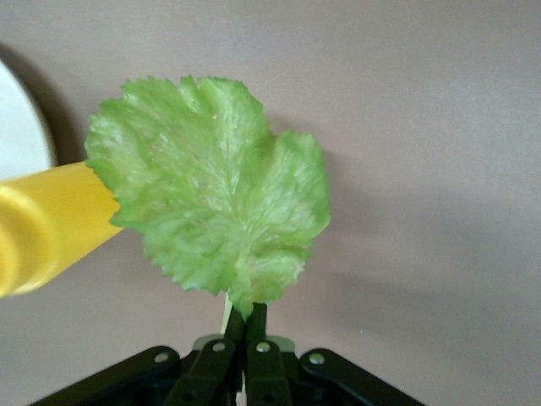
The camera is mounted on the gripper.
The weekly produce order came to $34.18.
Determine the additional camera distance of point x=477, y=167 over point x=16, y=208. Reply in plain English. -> Looks like 0.110 m.
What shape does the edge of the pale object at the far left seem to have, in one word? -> Curved
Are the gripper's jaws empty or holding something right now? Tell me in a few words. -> Holding something
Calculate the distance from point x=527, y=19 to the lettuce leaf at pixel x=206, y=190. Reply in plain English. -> roughly 0.233 m
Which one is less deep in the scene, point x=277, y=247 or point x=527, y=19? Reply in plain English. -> That would be point x=277, y=247.
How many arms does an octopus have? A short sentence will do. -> An octopus has eight arms.
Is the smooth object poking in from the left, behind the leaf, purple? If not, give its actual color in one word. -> Yellow
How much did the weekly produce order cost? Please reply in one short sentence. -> The weekly produce order cost $34.18.
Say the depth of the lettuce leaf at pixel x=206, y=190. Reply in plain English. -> The lettuce leaf at pixel x=206, y=190 sits about 0.131 m away.
